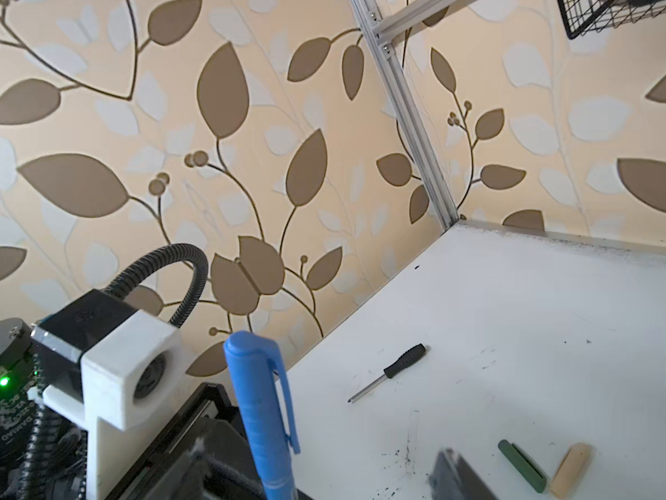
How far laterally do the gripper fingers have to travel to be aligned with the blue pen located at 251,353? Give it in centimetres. The TCP must translate sideways to align with the blue pen located at 251,353, by 1.9 cm left.
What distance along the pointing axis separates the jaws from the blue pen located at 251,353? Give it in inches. Moving straight along its axis, the tool tip reaches the level of the blue pen located at 251,353 after 1.2 in.
